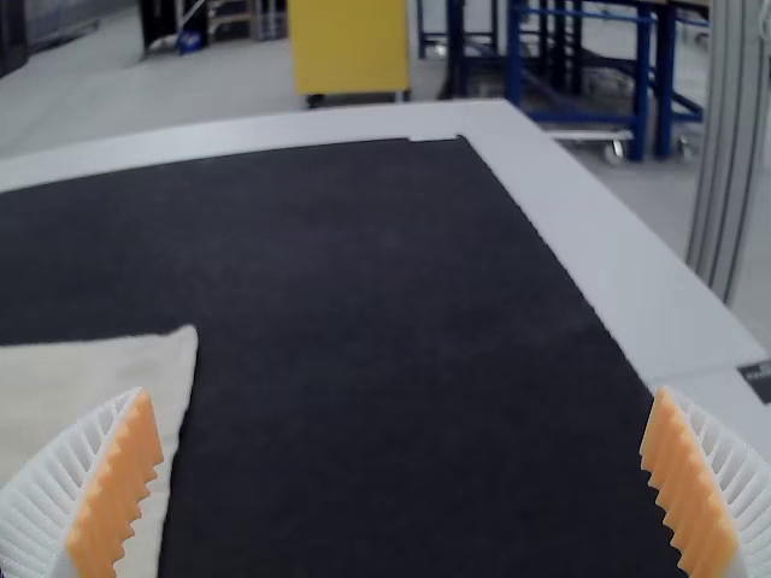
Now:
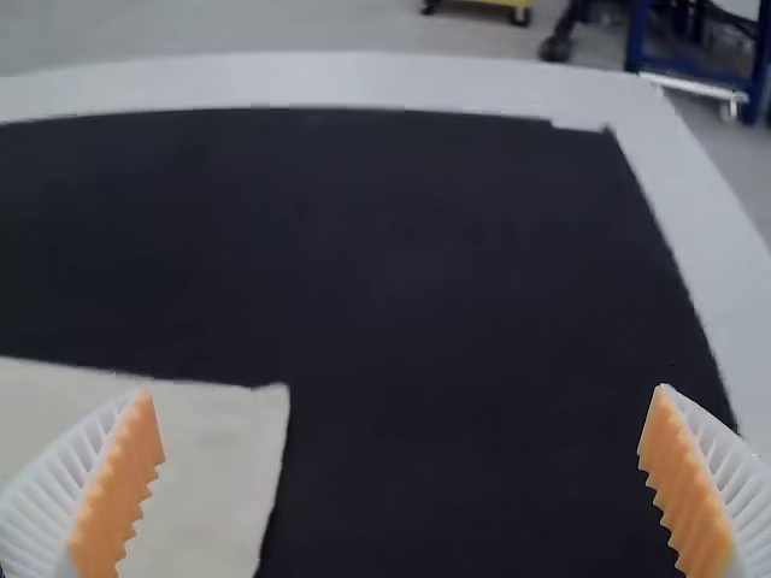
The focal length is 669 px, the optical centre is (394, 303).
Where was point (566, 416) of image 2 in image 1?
[432, 314]
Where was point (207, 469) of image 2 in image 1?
[130, 387]
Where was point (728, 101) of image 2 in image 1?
[611, 141]
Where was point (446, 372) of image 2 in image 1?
[324, 301]
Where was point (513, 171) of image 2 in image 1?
[376, 174]
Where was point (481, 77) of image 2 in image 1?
[346, 119]
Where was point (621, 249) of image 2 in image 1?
[474, 209]
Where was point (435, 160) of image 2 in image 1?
[307, 176]
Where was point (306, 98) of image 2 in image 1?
[196, 153]
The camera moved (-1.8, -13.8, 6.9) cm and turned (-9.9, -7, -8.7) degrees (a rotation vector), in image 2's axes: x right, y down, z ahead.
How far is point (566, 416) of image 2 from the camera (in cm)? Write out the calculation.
In image 1: (432, 314)
Lens distortion: too large to triangulate
Estimated depth ≈ 40.8 cm
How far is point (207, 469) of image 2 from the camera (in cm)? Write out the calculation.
In image 1: (130, 387)
Lens distortion: too large to triangulate
Estimated depth ≈ 36.9 cm
